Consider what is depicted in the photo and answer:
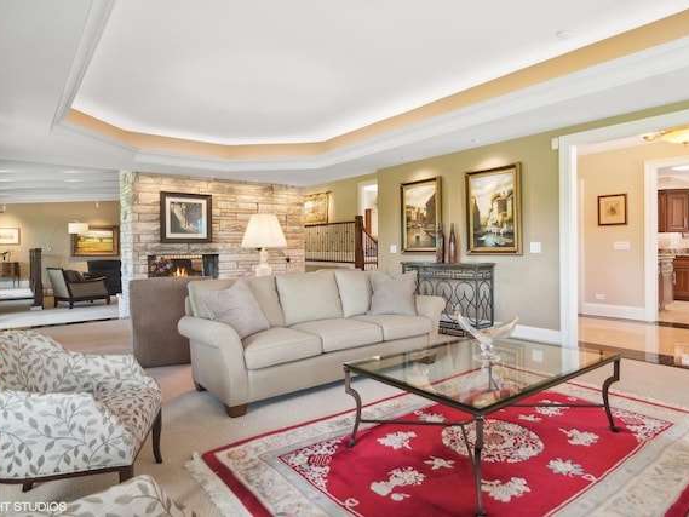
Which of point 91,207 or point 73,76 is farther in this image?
point 91,207

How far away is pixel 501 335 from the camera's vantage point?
2611 mm

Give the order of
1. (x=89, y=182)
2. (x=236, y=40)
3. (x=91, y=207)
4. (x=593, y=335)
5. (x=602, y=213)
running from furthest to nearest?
(x=91, y=207) > (x=89, y=182) > (x=602, y=213) > (x=593, y=335) > (x=236, y=40)

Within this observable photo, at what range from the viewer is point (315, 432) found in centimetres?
261

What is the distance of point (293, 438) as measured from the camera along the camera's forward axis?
253cm

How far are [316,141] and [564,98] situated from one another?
3.88 meters

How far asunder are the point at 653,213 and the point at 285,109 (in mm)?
5377

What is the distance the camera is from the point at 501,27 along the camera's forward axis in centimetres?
337

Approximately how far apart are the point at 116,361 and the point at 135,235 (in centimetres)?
518

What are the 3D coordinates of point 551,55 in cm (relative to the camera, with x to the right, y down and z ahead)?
(185, -181, 386)

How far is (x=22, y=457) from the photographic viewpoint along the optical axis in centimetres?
163

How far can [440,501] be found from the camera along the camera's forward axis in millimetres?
1851

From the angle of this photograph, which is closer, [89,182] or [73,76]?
[73,76]

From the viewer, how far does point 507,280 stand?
212 inches

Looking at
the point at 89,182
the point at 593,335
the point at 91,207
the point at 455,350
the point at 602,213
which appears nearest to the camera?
the point at 455,350

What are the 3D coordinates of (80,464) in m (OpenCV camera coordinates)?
(-1.00, 0.78, 1.68)

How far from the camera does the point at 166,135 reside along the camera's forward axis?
646cm

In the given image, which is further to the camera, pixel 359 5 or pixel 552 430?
pixel 359 5

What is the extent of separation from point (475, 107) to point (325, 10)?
2.02m

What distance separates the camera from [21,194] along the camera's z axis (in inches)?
419

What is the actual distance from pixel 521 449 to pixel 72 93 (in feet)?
14.8

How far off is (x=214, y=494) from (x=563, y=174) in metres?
4.54

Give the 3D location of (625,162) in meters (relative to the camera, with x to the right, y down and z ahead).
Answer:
(4.26, -1.45, 6.54)
